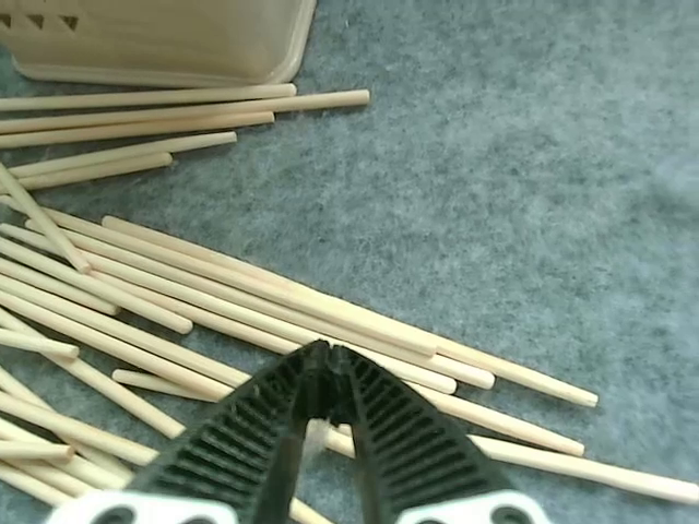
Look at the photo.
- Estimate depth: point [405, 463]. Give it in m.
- 0.09 meters.
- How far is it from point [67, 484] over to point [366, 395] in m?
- 0.12 meters.
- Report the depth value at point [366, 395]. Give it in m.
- 0.11 meters.
